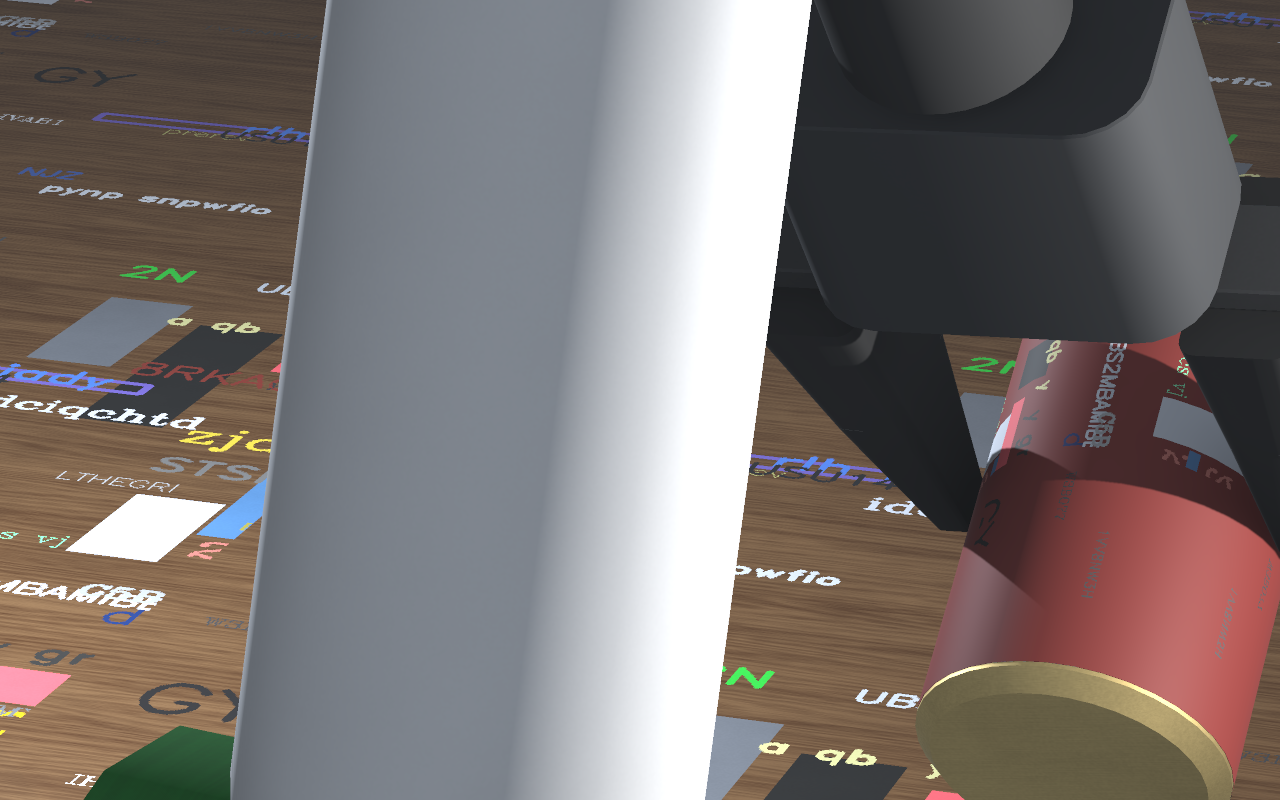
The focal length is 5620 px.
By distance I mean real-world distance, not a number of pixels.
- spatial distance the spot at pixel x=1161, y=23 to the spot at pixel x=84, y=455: 855 mm
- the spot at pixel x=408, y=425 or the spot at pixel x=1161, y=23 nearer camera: the spot at pixel x=408, y=425
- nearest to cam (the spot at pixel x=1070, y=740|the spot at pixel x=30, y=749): the spot at pixel x=1070, y=740
